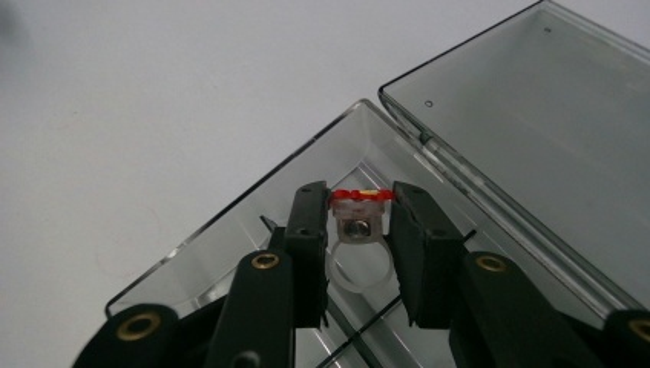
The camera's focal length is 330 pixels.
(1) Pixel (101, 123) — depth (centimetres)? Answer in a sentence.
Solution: The distance from the camera to pixel (101, 123) is 21.8cm.
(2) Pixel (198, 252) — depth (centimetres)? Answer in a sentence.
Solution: The distance from the camera to pixel (198, 252) is 16.8cm.
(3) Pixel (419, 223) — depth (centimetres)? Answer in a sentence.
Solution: The distance from the camera to pixel (419, 223) is 7.7cm.
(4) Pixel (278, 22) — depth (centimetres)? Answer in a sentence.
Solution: The distance from the camera to pixel (278, 22) is 21.4cm.
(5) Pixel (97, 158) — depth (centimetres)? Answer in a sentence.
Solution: The distance from the camera to pixel (97, 158) is 20.7cm.
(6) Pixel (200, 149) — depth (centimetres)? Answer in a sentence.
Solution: The distance from the camera to pixel (200, 149) is 19.2cm.
